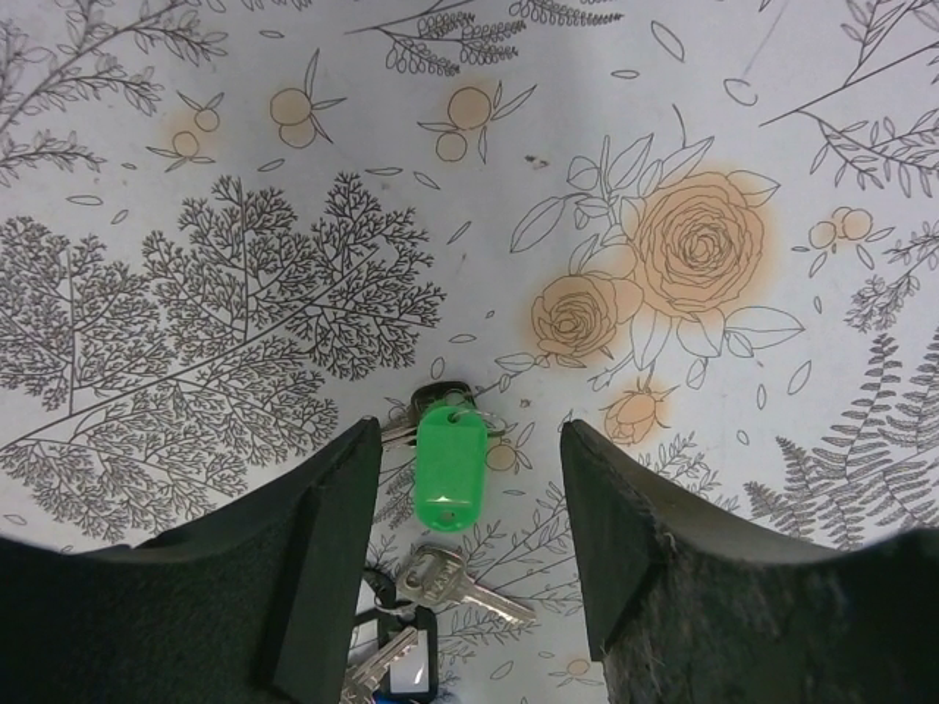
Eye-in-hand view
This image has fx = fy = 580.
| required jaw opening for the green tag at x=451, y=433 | 2.2 centimeters |
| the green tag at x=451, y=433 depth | 17.7 centimeters |
